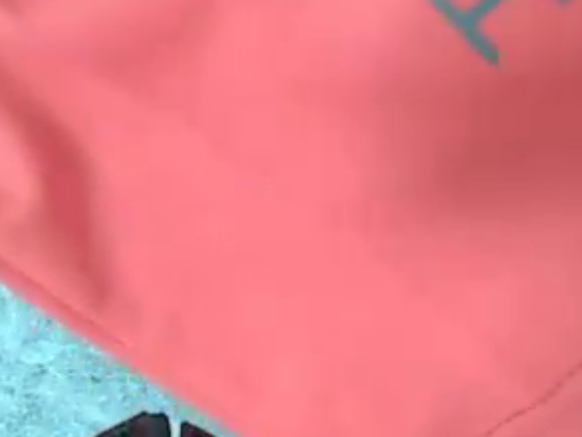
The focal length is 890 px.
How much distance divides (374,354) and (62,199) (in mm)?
73

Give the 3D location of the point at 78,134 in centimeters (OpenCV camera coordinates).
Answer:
(-3.9, -1.6, 16.6)

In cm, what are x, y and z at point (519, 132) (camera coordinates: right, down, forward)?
(4.1, -1.5, 16.5)

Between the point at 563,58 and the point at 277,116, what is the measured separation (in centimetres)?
4.9

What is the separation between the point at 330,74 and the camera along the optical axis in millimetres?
160

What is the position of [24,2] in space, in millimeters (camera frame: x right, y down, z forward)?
(-45, -36, 153)

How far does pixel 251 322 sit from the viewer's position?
0.188m

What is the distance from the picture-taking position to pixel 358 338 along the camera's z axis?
0.190 m

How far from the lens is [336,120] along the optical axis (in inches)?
6.49

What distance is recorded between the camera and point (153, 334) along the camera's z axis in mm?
189

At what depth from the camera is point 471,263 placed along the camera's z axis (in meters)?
0.180

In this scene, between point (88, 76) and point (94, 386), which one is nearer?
point (88, 76)

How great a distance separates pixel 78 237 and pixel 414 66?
0.233 feet

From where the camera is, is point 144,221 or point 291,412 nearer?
point 144,221

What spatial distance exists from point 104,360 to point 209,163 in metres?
0.056

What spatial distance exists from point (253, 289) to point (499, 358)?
0.177 ft

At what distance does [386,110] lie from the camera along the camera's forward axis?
0.537 ft

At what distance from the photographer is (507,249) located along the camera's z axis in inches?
7.00

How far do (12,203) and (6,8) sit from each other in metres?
0.034

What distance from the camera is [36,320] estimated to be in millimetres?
190
